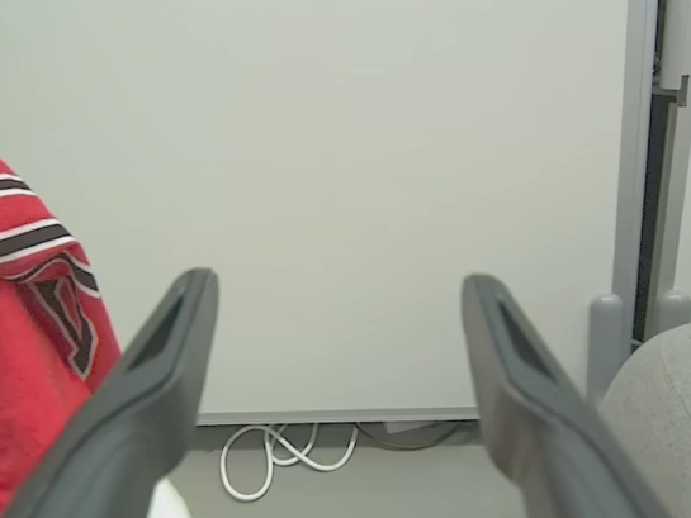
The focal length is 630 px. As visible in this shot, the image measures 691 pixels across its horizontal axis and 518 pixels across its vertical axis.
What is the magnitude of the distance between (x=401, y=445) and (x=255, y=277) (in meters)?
0.335

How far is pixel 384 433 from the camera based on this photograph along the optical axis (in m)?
0.931

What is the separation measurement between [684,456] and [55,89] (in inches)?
29.03

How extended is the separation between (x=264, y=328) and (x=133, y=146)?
0.286 metres

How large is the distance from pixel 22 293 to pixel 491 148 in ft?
2.002

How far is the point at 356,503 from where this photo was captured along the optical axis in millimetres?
817

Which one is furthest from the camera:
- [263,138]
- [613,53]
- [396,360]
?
[396,360]

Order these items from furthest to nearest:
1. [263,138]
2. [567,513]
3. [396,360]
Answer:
[396,360] → [263,138] → [567,513]

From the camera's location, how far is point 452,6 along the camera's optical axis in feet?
2.167

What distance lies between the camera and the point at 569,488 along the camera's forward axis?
0.068 metres

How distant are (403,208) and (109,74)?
380 mm

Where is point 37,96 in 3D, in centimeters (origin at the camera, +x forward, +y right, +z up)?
(74.3, -37.2, 19.5)

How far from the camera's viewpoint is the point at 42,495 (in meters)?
0.068

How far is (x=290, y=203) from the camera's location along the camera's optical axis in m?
0.763

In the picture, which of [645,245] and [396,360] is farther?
[396,360]

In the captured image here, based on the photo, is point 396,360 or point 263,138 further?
point 396,360

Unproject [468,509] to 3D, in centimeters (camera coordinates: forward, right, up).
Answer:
(78.7, 15.5, -32.0)

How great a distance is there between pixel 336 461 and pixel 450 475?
164 millimetres

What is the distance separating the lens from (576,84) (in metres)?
0.680

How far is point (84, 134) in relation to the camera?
0.755 m

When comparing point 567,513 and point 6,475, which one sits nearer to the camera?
point 567,513

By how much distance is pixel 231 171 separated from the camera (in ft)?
2.477

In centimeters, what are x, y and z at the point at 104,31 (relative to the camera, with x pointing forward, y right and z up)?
(70.6, -27.6, 26.1)
